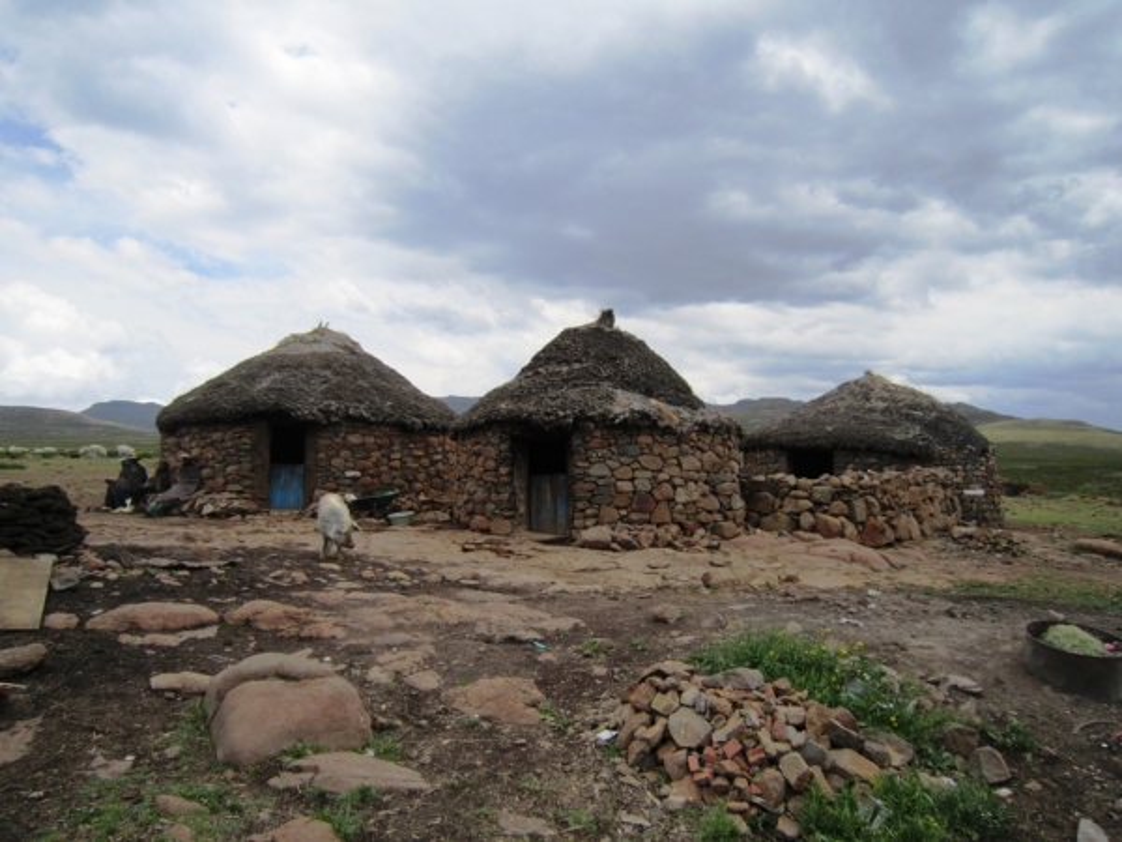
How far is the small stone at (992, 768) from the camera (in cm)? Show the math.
Opposite edges: (972, 752), (1010, 780)
Real size ≈ 27.6 cm
Size in the image = sqrt((1010 - 972)^2 + (780 - 752)^2) = 47 px
Focal length ≈ 730 px
Depth = focal length * real size / size in the image = 730 * 27.6 / 47 = 428.7 cm
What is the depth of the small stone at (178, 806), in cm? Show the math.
Opposite edges: (154, 804), (208, 810)
Real size ≈ 26.2 cm
Size in the image = sqrt((208 - 154)^2 + (810 - 804)^2) = 54 px
Depth = focal length * real size / size in the image = 730 * 26.2 / 54 = 354.2 cm
